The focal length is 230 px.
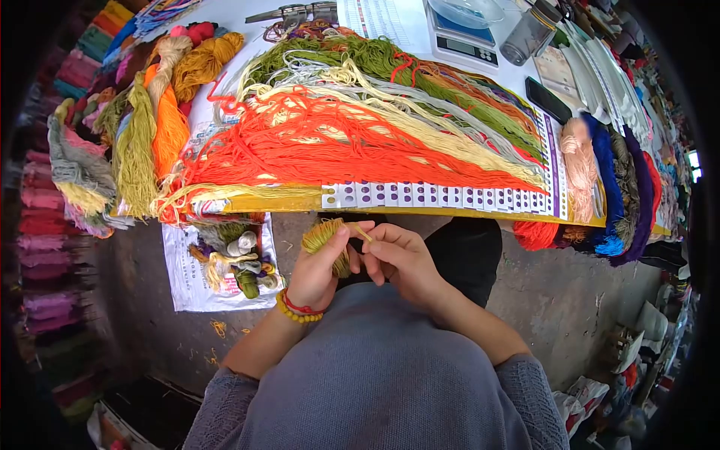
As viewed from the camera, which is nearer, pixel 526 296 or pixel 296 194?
pixel 296 194

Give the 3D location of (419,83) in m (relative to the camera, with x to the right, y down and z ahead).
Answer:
(0.115, -0.255, 0.319)

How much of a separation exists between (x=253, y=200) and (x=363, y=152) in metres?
0.190

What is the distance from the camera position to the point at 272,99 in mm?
305

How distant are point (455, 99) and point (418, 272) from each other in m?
0.298

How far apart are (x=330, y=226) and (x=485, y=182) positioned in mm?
263

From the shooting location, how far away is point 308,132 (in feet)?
1.047

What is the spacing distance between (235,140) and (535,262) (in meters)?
1.395

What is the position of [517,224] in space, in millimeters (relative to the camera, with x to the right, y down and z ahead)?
(570, -30, 645)

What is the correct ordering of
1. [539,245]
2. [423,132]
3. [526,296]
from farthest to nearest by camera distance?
1. [526,296]
2. [539,245]
3. [423,132]

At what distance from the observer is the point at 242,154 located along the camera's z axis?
327mm

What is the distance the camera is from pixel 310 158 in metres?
0.329

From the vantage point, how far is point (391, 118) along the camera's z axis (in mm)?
316

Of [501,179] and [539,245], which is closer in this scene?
[501,179]

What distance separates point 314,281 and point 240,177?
22.1 centimetres

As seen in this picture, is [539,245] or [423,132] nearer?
[423,132]

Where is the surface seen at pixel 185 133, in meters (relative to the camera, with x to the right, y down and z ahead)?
(-0.336, -0.201, 0.345)

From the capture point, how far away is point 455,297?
0.846 feet

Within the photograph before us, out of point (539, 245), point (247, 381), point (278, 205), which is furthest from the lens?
point (539, 245)

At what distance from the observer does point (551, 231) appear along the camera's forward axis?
0.566 m

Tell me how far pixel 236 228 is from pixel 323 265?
0.865m

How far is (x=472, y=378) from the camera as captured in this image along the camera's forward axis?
169 mm

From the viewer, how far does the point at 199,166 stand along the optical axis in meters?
0.346
